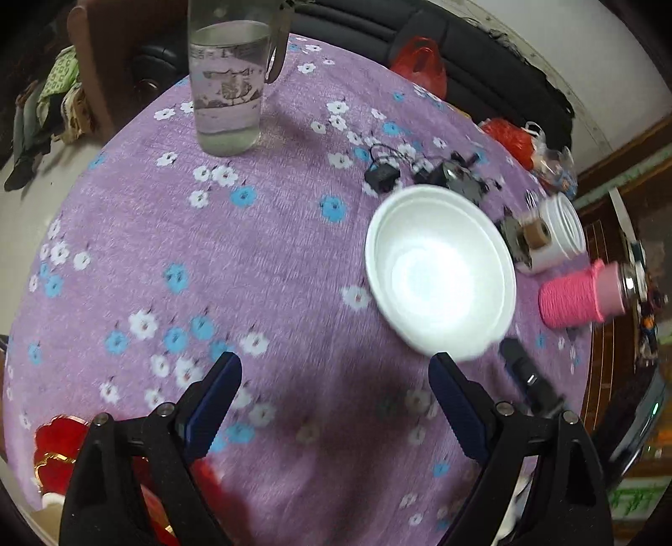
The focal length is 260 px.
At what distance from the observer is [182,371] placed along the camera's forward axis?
164 mm

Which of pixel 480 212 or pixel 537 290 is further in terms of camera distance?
pixel 537 290

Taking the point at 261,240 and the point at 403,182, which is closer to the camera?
the point at 261,240

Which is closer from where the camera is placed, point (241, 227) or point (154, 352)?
point (154, 352)

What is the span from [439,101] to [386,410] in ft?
1.553

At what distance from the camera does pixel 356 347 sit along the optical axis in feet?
0.688

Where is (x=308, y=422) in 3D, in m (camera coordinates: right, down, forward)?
(-0.021, 0.111, 0.184)

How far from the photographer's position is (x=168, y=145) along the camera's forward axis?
0.648ft

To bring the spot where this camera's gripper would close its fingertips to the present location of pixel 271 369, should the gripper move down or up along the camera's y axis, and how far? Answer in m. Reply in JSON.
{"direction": "down", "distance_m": 0.032}

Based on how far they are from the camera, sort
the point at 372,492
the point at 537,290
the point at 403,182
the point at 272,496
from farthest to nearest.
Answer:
the point at 537,290 → the point at 403,182 → the point at 372,492 → the point at 272,496

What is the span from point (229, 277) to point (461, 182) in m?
0.237

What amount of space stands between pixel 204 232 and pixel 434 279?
0.214m

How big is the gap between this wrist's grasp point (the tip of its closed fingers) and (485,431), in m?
0.084

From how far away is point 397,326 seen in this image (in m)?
0.170

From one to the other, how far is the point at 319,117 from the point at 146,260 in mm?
243

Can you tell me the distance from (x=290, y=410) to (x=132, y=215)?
0.219 metres

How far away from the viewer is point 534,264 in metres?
0.272

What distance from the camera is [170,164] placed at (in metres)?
0.195

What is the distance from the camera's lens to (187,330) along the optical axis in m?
0.173

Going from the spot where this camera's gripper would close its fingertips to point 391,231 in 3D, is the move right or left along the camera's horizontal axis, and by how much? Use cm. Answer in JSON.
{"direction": "right", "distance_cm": 4.7}

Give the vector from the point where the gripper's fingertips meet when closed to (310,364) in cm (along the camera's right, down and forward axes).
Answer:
(-2.0, 2.9, 6.6)

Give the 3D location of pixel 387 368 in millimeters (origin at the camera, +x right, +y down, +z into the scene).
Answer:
(45, 74, 213)

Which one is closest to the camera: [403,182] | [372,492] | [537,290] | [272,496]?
[272,496]

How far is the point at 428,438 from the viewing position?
0.207m

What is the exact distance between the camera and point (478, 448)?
6.2 centimetres

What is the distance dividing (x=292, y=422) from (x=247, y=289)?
112 millimetres

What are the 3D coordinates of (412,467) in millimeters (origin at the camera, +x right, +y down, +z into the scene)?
(74, 179, 196)
